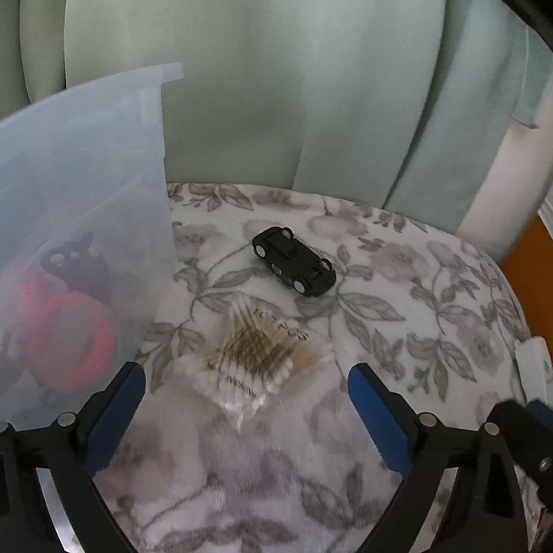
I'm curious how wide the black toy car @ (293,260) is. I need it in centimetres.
3.7cm
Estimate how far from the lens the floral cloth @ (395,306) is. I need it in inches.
8.0in
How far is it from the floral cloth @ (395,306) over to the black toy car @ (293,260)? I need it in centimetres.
10.1cm
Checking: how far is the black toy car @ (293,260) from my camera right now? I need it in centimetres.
20.7cm
